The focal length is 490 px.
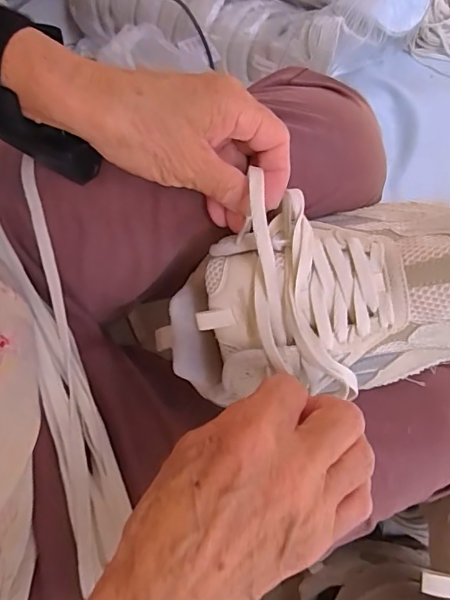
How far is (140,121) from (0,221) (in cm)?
15.5

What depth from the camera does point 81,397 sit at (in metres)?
0.35

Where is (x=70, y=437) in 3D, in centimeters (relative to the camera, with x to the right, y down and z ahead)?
(-9.5, 8.1, 34.3)

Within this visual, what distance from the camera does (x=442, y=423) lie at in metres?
0.32

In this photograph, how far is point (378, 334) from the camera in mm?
278

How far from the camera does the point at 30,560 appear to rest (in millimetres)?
329

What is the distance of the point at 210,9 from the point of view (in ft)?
1.95

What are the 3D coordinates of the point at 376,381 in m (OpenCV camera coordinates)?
(0.099, 0.047, 0.316)

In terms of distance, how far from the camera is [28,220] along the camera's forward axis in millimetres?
340

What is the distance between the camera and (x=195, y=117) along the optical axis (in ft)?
0.79

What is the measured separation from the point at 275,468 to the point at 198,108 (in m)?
0.17

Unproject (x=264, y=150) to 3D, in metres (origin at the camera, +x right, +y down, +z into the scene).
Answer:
(0.024, -0.090, 0.270)

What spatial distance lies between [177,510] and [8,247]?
0.696 ft

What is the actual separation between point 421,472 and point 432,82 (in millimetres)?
643

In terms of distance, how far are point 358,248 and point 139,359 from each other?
0.666 ft

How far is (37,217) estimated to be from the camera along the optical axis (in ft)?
1.11

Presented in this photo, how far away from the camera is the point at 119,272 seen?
354 mm
